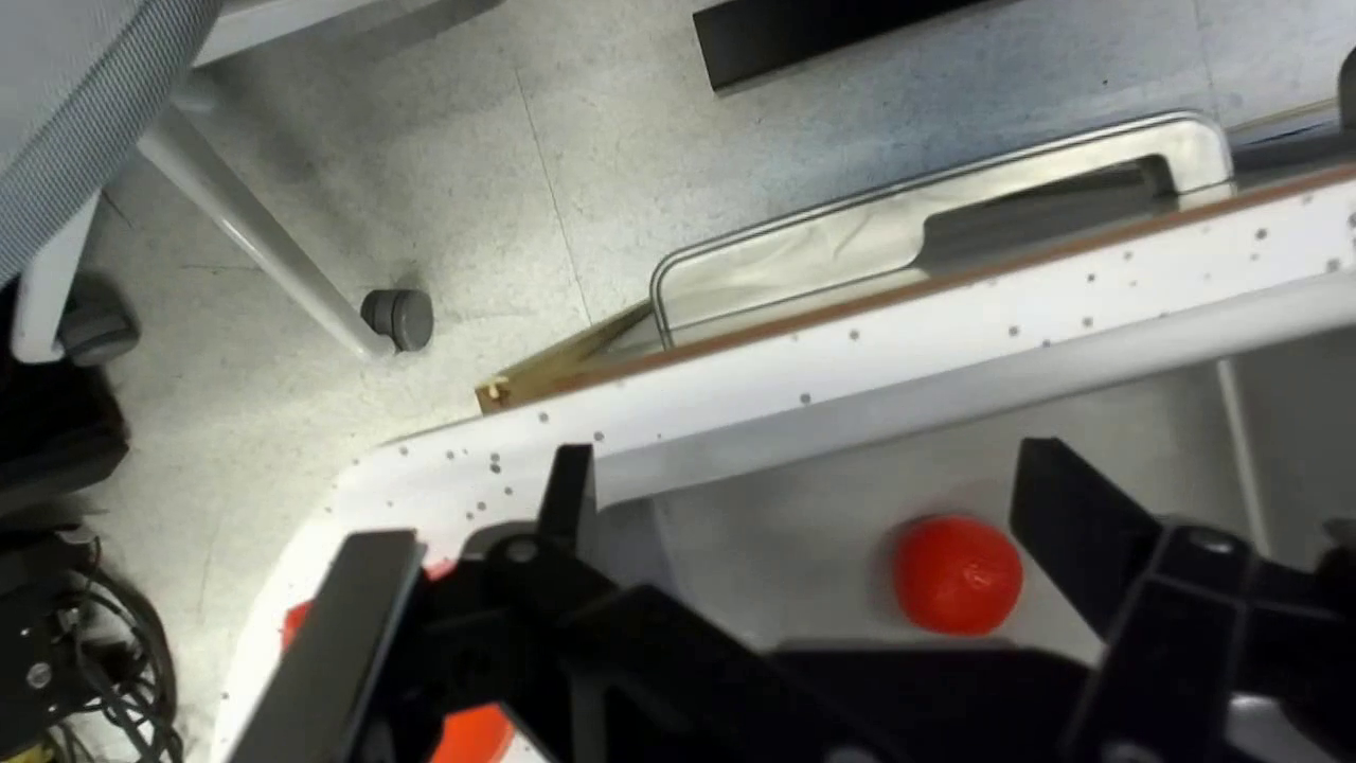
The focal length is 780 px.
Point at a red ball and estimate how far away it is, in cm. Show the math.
Pixel: (958, 563)
Edges: (893, 575), (1022, 575)
Span in pixels = 1022 - 893 = 129 px
Real span ≈ 4.5 cm
Depth = focal length · real span / span in pixels = 780 · 4.5 / 129 = 27.2 cm
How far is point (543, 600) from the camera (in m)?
0.100
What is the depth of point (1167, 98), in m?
0.677
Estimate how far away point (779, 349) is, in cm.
22.5
